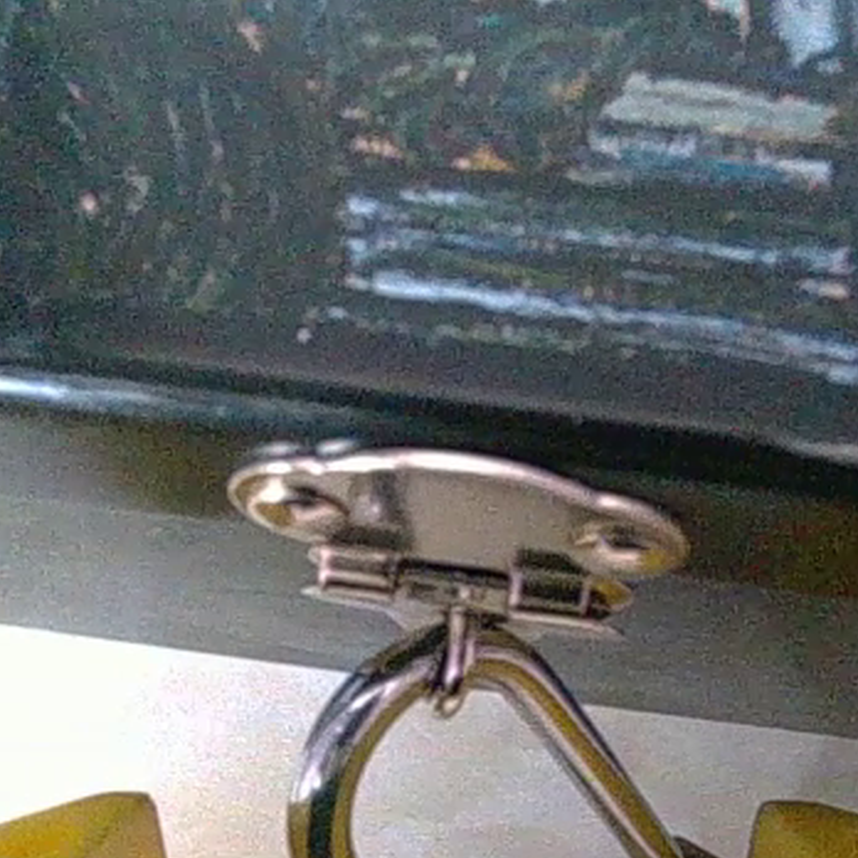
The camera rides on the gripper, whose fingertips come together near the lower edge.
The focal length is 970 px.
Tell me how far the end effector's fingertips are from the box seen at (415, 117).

The box seen at (415, 117) is 6.8 cm away.

